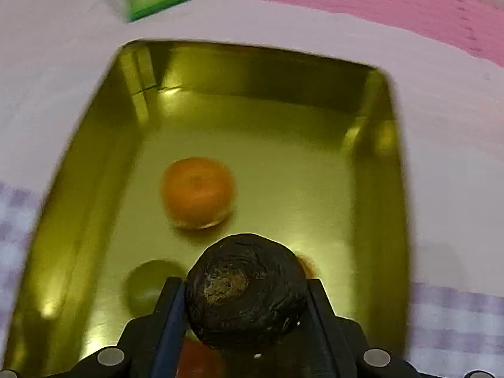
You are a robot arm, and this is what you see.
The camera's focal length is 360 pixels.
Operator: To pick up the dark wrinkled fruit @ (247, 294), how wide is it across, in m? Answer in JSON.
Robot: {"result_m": 0.037}
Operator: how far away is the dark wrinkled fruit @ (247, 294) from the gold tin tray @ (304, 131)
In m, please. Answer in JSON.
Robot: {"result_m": 0.161}
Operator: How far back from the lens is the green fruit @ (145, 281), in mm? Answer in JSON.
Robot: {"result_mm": 162}
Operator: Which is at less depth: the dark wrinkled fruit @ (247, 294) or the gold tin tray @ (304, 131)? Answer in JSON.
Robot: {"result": "dark wrinkled fruit"}
